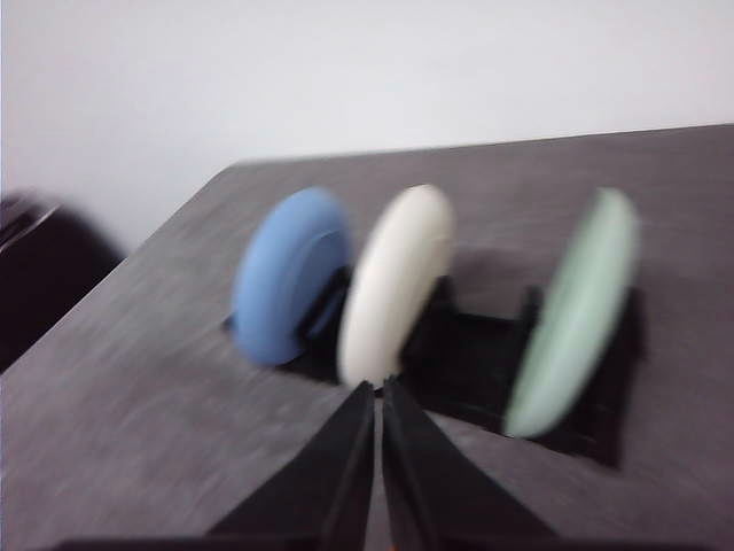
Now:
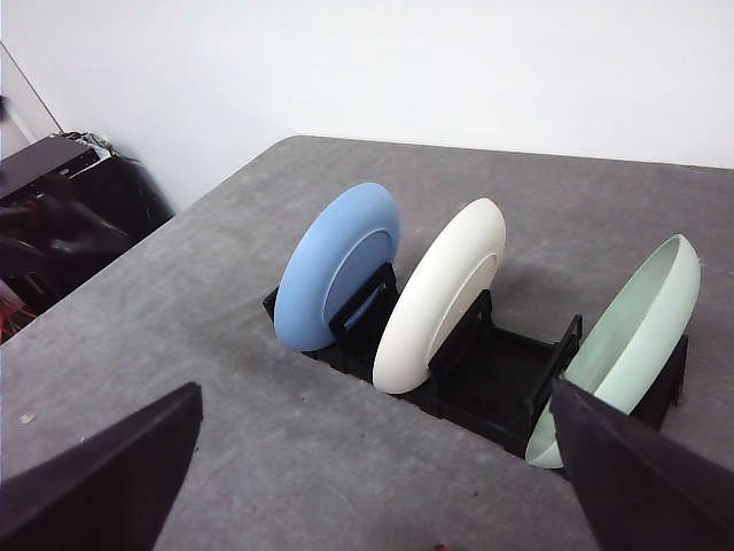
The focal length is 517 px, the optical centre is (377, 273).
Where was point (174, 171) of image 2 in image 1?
[122, 214]
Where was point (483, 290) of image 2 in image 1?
[441, 277]
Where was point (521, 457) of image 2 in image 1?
[501, 434]
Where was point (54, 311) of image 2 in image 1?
[16, 367]
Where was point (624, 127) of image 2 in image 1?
[552, 107]
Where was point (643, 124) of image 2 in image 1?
[569, 101]
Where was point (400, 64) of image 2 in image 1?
[332, 76]
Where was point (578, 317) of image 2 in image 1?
[535, 288]
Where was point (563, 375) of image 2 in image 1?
[528, 344]
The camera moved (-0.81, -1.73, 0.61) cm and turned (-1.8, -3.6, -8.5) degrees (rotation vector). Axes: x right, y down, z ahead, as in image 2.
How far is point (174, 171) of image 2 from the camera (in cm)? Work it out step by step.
Match in image 1: (122, 214)
Lens distortion: small
Corrected for the turn = (122, 214) rotated by (1.8, 3.6, 8.5) degrees = (172, 165)
Shift in y = 165 - 171 = -6 px, too small to triangulate
Depth ≈ 162.6 cm
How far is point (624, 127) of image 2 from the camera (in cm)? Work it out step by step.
Match in image 1: (552, 107)
Lens distortion: small
Corrected for the turn = (552, 107) rotated by (1.8, 3.6, 8.5) degrees = (616, 116)
Shift in y = 116 - 127 = -11 px
Pixels from centre = 116 - 273 = -157 px
Depth = (focal length · move down - pixels from centre · move ahead) / shift = (517 · (-1.73) - (-157) · 0.61) / (-11) = (-894.41 - (-95.77)) / (-11) = -798.64 / (-11) = 72.6 cm
